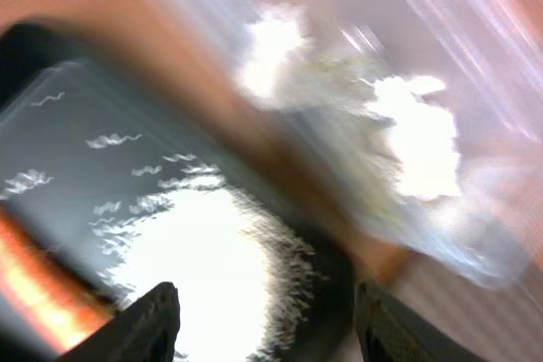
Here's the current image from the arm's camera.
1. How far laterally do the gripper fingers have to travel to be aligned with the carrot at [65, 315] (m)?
About 0.114m left, I think.
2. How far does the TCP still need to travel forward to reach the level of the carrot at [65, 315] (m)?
The carrot at [65, 315]: 0.063m.
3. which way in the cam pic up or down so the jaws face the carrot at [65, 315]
Move the hand down.
